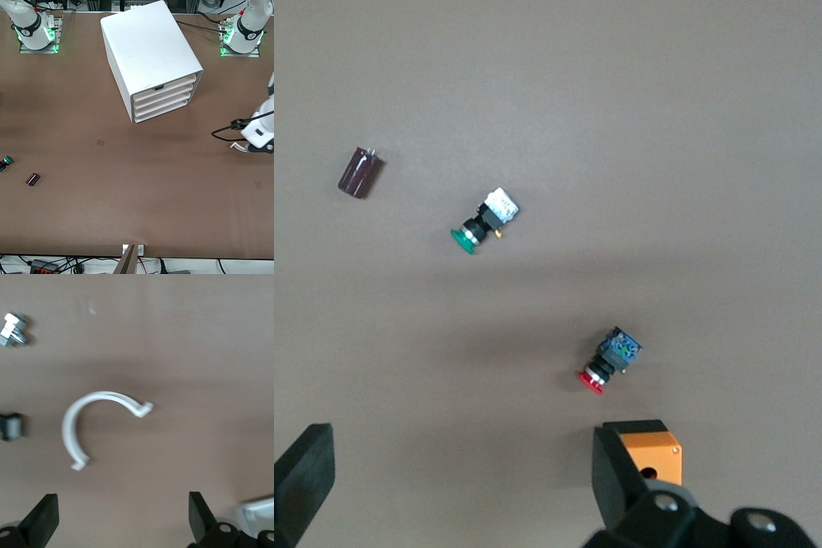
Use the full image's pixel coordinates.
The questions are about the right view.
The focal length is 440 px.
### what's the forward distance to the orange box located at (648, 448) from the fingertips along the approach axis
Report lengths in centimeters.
about 31.6 cm

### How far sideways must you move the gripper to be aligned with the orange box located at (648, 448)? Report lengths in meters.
0.186 m to the right

